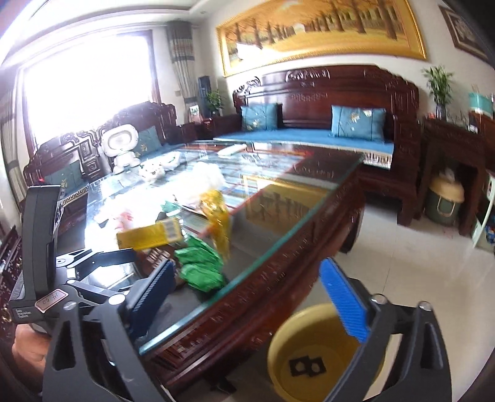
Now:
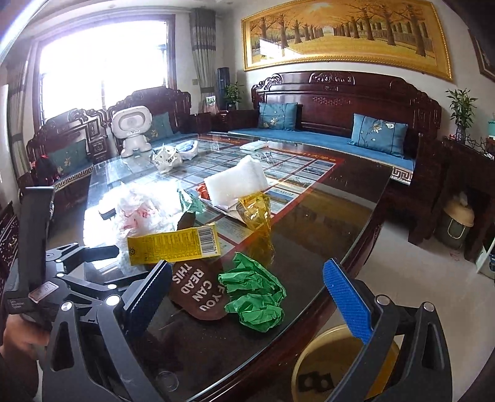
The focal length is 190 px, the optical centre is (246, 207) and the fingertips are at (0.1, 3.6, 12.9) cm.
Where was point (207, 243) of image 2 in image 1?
[171, 231]
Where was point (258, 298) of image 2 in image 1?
[202, 266]
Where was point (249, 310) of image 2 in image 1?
[193, 273]
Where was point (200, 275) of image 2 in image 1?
[168, 256]
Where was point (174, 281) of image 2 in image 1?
[149, 261]
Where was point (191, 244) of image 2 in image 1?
[161, 234]
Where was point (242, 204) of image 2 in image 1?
[202, 201]
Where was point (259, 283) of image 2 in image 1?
[204, 256]
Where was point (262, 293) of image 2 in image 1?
[206, 263]
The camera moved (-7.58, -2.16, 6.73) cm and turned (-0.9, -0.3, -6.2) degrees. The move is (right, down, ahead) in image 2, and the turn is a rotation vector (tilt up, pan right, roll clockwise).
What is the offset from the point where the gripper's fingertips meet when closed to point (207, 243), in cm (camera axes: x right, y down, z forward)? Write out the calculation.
Match in image 1: (171, 231)
Lens distortion: too large to triangulate
Depth ~ 22.2 cm
Right of the camera = (x - centre x) * depth / focal length = (207 - 246) * 22.2 / 190 = -4.6 cm
Down from the camera = (y - centre y) * depth / focal length = (243 - 207) * 22.2 / 190 = 4.2 cm
Offset = (right, down, depth) - fingertips = (-4.6, 4.2, 22.2) - (0.1, 3.6, 12.9) = (-4.7, 0.6, 9.3) cm
Between the fingers? no
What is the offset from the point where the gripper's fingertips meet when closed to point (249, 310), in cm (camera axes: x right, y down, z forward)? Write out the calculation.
Match in image 1: (193, 273)
Lens distortion: too large to triangulate
Depth ~ 15.5 cm
Right of the camera ~ 0.3 cm
Down from the camera ~ 9.3 cm
Offset = (right, down, depth) - fingertips = (0.3, 9.3, 15.5) - (0.1, 3.6, 12.9) = (0.2, 5.7, 2.6) cm
Between the fingers? no
